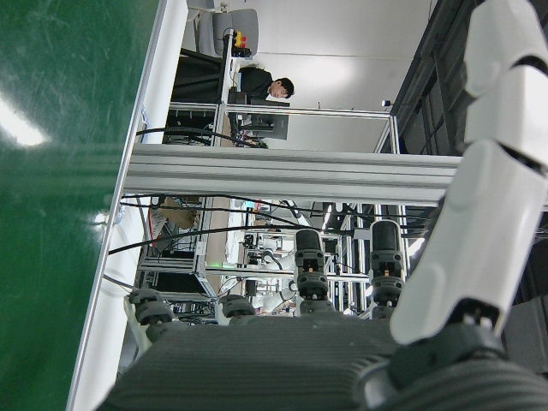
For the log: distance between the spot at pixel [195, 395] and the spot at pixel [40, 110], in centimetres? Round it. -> 17 cm or so.
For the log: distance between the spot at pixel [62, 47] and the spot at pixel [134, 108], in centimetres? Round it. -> 13 cm or so.
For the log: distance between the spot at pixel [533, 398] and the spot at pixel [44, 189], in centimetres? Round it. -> 23 cm or so.
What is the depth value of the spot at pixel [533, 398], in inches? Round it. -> 4 in or so.
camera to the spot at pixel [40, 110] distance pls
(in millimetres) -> The spot at pixel [40, 110] sits about 207 mm away.
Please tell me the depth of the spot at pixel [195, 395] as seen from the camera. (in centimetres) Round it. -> About 13 cm.
